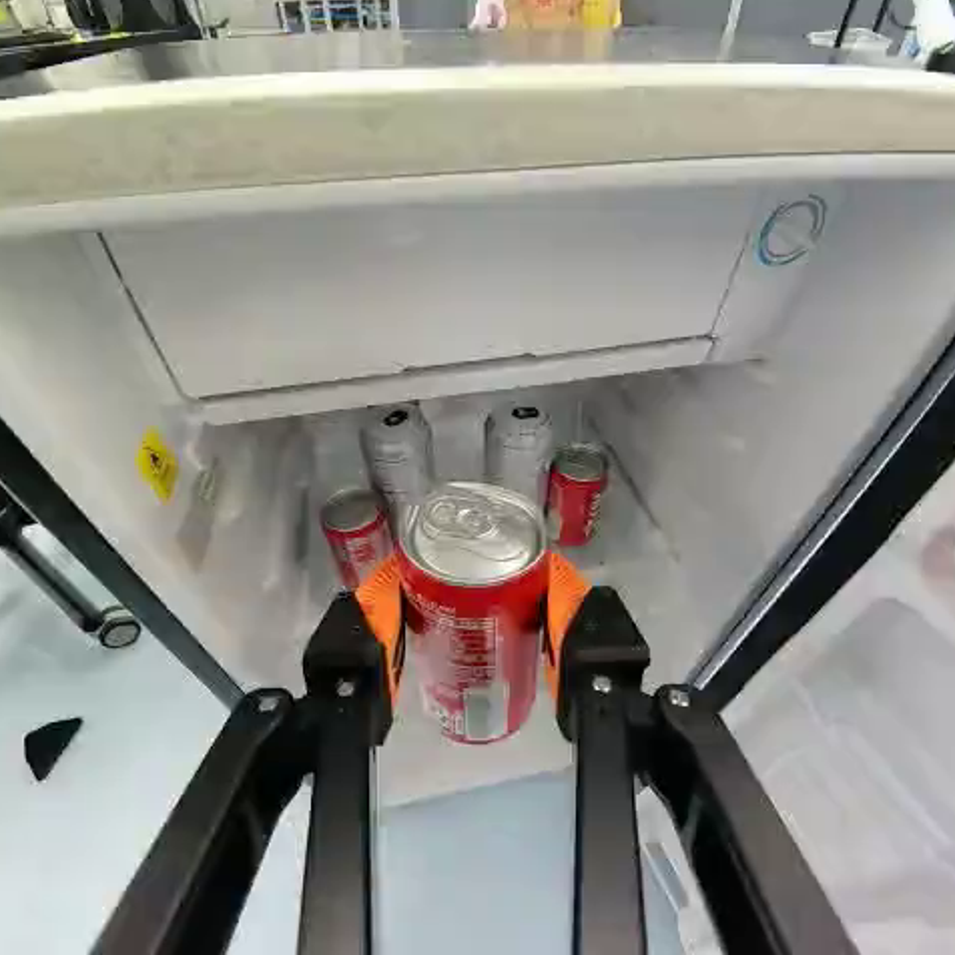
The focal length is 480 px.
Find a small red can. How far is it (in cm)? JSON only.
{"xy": [578, 474], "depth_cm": 45.1}
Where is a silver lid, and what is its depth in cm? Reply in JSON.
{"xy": [470, 534], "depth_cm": 16.7}
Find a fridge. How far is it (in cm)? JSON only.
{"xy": [801, 287], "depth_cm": 29.9}
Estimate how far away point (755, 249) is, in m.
0.274
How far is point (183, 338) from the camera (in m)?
0.236
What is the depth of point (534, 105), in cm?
13.7
